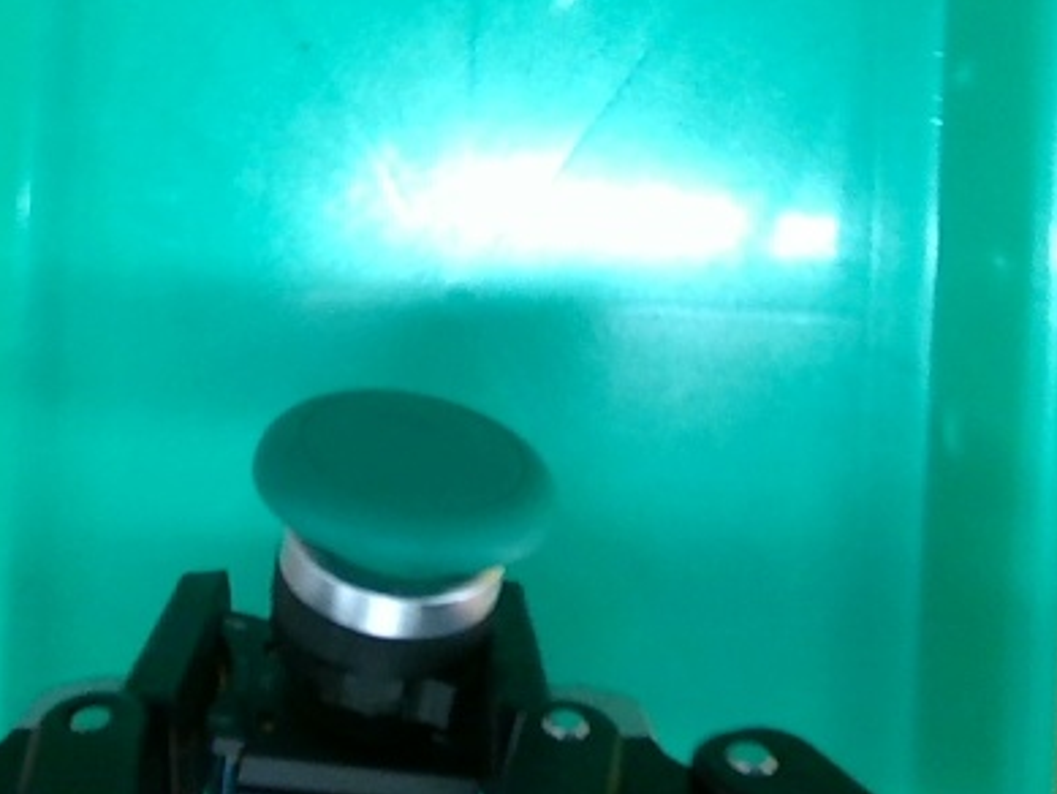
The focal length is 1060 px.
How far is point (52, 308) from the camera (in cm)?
25.3
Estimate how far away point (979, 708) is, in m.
0.222
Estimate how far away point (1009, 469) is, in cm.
22.0
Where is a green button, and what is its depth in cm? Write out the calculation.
Position in the image: (406, 485)
Edges: (255, 457), (543, 515)
Apparent size = √((543 - 255)² + (515 - 457)²) = 294 px
Physical size ≈ 3.9 cm
Distance = focal length × physical size / apparent size = 1060 × 3.9 / 294 = 14.1 cm
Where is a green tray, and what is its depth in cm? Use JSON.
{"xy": [539, 12], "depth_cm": 24.5}
